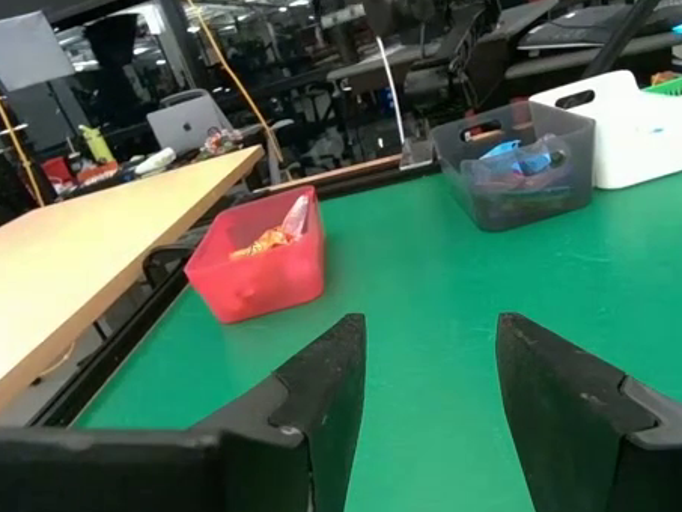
Find the real distance, not the image one, between the spot at pixel (65, 145) and the spot at pixel (530, 279). No need to be exact.

~2.8 meters

So how far away from us is the spot at pixel (41, 145) in this picture? No need to be exact.

~2.6 meters

Taking depth into account, what's the distance between the spot at pixel (41, 145) and the spot at pixel (5, 235)? No need to be exact.

~1.6 meters

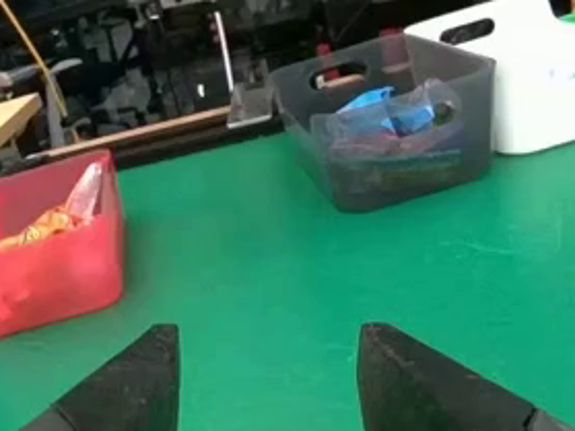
Find the real distance, not the image one, between the spot at pixel (275, 77) and the spot at pixel (159, 211). No need to be exact.

~0.2 meters

So how far away from us is the spot at pixel (58, 203) in this picture? No need to be exact.

~0.6 meters

Taking depth into account, what's the distance between the spot at pixel (266, 273) and the spot at pixel (382, 374)? No need to be exact.

~0.4 meters

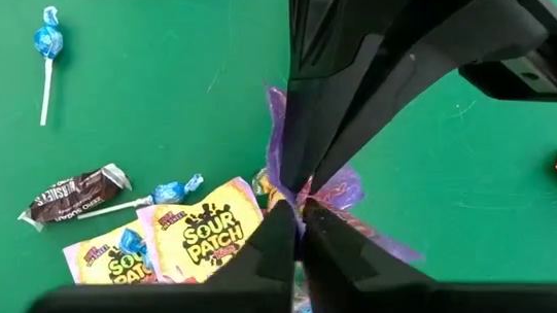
Find the real distance, not the image one, between the spot at pixel (413, 189) and the spot at pixel (306, 254). No need to be exact.

~0.2 meters

So how far away from us is the spot at pixel (306, 254) in this picture? No need to be exact.

~0.1 meters

Taking depth into account, what's the distance between the spot at pixel (213, 64) and the spot at pixel (292, 225)? No need to be exact.

~0.2 meters

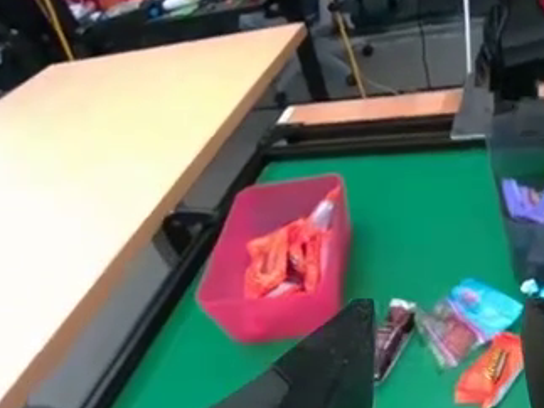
Find the real distance, not the image one, between the spot at pixel (273, 322) and the spot at pixel (172, 275). No need to be exact.

~0.2 meters

So how far away from us is the spot at pixel (273, 322) in this picture? No need to be exact.

~0.5 meters

Taking depth into account, what's the distance between the spot at pixel (277, 16) and the spot at pixel (236, 161)? No need to be exact.

~1.2 meters

